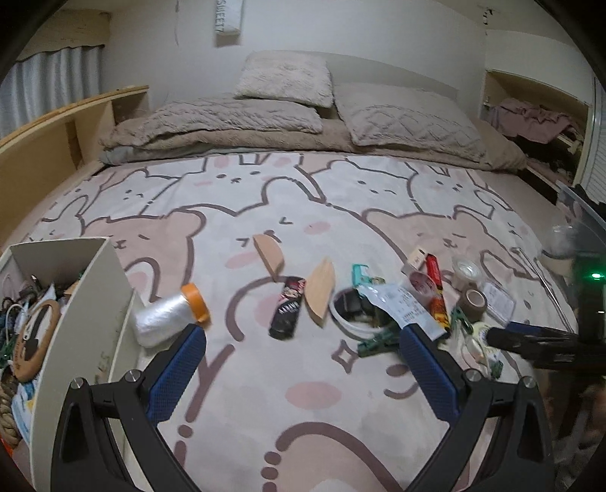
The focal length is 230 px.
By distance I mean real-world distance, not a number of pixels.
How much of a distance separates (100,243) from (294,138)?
0.665 metres

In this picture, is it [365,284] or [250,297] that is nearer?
[365,284]

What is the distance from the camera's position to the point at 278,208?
416 mm

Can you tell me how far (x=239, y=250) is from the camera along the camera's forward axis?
0.333 m

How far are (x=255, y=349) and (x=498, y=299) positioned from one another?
348mm

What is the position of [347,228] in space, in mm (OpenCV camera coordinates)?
(77, -51, 375)

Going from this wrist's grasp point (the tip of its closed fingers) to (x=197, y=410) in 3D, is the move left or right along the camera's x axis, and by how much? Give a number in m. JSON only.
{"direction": "left", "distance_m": 0.092}

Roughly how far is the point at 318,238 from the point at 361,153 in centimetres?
54.4

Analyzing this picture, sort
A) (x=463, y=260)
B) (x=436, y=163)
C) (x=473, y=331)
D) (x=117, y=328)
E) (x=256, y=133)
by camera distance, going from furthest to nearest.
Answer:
(x=436, y=163), (x=256, y=133), (x=463, y=260), (x=473, y=331), (x=117, y=328)

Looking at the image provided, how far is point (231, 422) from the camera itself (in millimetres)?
157

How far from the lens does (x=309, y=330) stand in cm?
23.5

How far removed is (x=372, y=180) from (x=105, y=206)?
67.2cm

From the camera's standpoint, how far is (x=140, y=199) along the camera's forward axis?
447 millimetres

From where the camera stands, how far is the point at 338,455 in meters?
0.137

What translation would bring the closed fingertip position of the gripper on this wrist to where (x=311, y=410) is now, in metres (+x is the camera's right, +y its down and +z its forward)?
(0.010, 0.095, 0.040)

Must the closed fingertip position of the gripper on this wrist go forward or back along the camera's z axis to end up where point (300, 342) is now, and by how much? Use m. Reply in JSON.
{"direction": "forward", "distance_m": 0.094}

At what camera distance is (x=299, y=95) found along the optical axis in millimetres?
720

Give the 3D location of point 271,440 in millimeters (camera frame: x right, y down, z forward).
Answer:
(-24, 148, 148)

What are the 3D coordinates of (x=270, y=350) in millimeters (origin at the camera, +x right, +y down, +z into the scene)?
(-29, 89, 216)

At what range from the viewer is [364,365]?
8.00 inches

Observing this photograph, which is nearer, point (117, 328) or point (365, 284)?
point (117, 328)

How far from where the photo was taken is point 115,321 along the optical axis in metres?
0.165

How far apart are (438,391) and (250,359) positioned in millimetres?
181

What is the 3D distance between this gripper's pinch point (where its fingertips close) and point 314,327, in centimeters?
11.4

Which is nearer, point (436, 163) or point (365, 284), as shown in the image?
point (365, 284)

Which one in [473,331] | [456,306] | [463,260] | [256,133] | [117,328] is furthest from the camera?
[256,133]

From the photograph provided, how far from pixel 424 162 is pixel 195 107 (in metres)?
0.833
